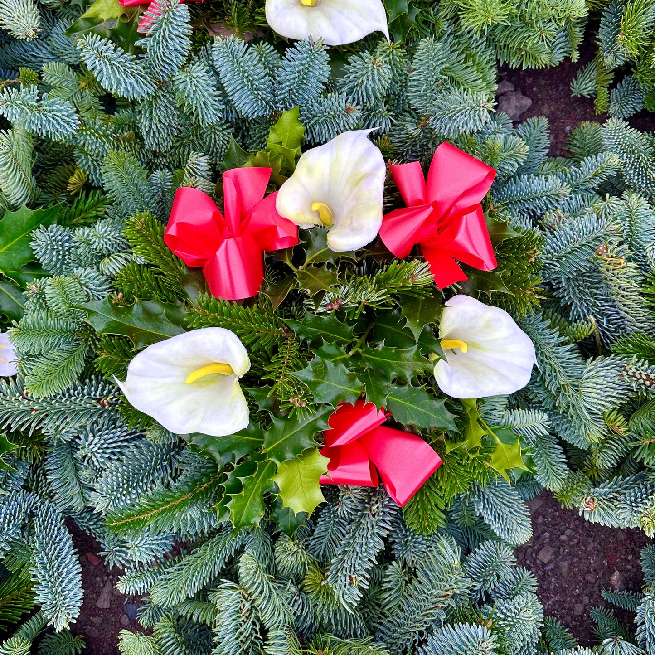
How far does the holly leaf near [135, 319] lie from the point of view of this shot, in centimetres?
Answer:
61.3 centimetres.
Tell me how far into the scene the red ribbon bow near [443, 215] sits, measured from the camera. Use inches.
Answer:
25.4 inches.
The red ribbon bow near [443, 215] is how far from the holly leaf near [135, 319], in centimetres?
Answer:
22.9 centimetres.
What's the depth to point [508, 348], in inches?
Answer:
24.8 inches.
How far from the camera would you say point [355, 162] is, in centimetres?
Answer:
59.2 centimetres.
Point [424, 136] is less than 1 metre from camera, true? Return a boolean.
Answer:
True
